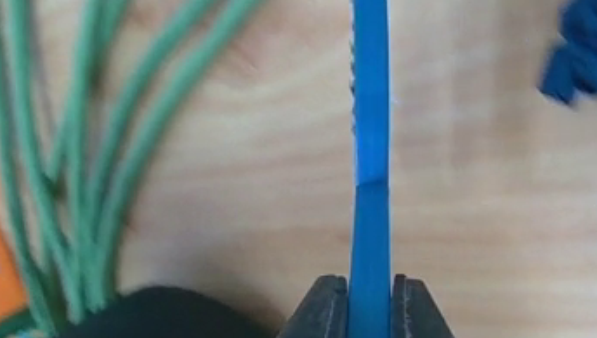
Q1. please estimate depth for the spot at pixel x=516, y=49
Report lengths in mm. Return JSON.
A1. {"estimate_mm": 258}

Q2. Is the camera more than 680 millimetres away from the spot at pixel x=410, y=264? Return JSON.
A2. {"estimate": false}

Q3. Does the spot at pixel x=153, y=158 lie farther from the camera than the spot at pixel x=521, y=203? Return JSON.
A3. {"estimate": true}

Q4. Which of the spot at pixel x=308, y=63 or the spot at pixel x=169, y=117 is the shorter distance from the camera? Return JSON.
A4. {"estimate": "spot at pixel x=308, y=63"}

Q5. What is the distance between the camera and the spot at pixel x=287, y=170 (mm)? Return JSON.
A5. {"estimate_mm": 355}

